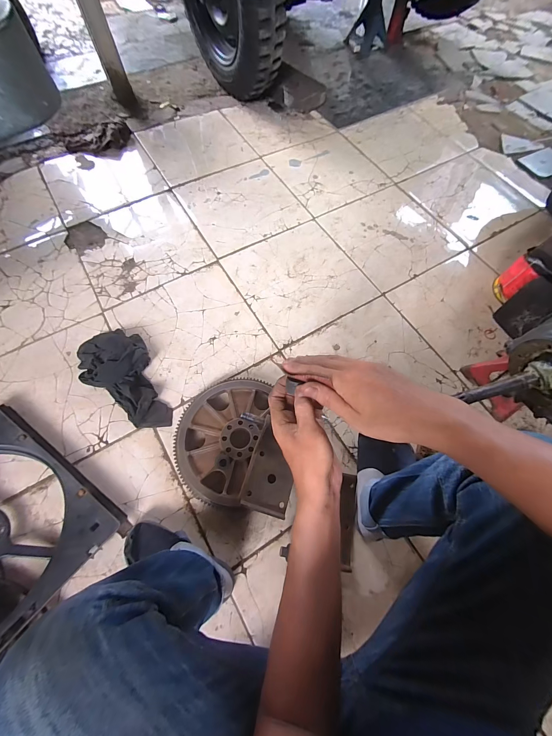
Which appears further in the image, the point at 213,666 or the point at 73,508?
the point at 73,508

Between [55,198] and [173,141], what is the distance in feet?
1.737

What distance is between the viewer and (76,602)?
25.7 cm

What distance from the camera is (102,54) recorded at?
1116 mm

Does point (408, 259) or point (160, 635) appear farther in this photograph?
point (408, 259)

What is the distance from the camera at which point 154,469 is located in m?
0.717

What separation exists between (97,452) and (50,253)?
0.746 meters

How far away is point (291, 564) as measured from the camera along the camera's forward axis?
0.302 meters

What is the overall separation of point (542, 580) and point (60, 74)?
2.445 metres

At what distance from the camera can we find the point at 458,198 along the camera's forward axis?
1.139 meters

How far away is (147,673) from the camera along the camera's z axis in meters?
0.236

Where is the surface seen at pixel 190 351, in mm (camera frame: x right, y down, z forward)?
(-255, -49, 848)

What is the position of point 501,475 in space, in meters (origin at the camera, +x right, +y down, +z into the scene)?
(0.191, 0.091, 0.241)

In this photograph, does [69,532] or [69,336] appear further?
[69,336]

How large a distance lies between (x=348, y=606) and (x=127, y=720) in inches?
21.44

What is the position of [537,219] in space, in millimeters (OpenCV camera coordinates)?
(1007, -570, 1097)

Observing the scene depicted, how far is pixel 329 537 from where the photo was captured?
0.301 m

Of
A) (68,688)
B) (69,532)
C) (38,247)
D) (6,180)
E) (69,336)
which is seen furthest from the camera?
(6,180)

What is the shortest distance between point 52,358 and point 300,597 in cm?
89.1

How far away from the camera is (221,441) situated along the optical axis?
27.52 inches

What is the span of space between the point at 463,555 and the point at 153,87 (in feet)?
6.714

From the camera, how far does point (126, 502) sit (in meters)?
0.680

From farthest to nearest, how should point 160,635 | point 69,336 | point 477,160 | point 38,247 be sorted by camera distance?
point 477,160 → point 38,247 → point 69,336 → point 160,635
